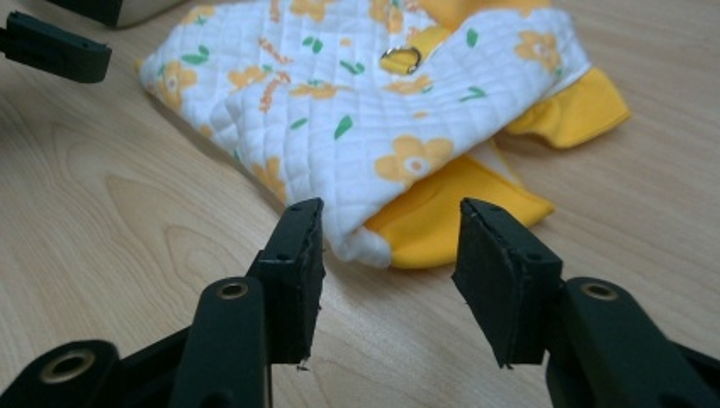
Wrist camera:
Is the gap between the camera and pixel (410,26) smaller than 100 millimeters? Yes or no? No
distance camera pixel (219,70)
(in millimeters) 200 millimeters
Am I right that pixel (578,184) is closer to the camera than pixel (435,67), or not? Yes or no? Yes
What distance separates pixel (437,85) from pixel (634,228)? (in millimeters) 109 millimeters
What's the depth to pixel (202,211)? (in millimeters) 180 millimeters
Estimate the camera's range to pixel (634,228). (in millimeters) 157 millimeters
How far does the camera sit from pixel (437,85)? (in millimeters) 186 millimeters
